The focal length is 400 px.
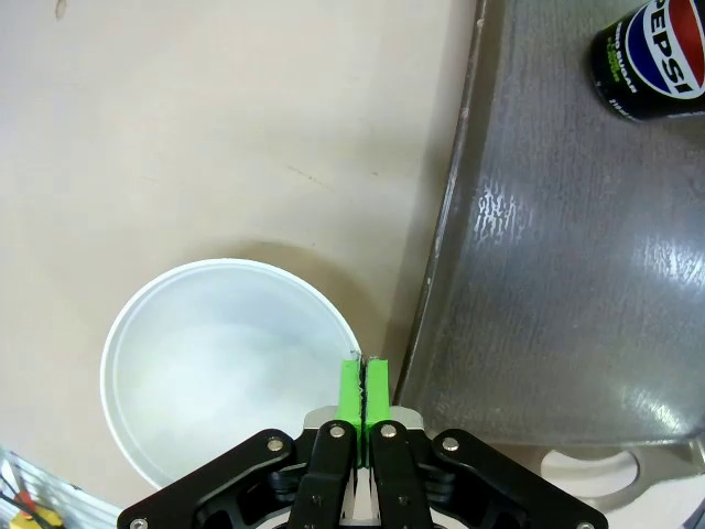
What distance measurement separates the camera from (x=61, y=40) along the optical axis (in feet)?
0.516

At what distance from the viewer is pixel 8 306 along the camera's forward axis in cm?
20.0

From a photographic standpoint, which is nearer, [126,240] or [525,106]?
[525,106]

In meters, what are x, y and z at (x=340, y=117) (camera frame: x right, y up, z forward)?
(-0.006, 0.069, 0.169)

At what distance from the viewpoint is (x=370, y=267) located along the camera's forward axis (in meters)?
0.185

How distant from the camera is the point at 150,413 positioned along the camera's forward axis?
0.167m

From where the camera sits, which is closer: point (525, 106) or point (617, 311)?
point (525, 106)

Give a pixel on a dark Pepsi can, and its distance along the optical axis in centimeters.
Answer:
(655, 56), 10.1 centimeters

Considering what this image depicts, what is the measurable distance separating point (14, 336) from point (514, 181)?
0.326 metres

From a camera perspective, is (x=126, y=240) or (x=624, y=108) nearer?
(x=624, y=108)

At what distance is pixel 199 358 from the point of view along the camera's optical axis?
0.177 m

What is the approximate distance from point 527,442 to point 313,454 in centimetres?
16.7

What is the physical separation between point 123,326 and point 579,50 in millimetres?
249

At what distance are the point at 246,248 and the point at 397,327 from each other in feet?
0.269

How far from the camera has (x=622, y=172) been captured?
0.165m

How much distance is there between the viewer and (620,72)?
0.420ft

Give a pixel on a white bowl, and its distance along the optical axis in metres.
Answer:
[221,365], 0.181 metres

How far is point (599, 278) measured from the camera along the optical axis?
0.586 feet

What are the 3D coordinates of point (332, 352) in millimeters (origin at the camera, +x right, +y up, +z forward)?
(-10, -35, 176)
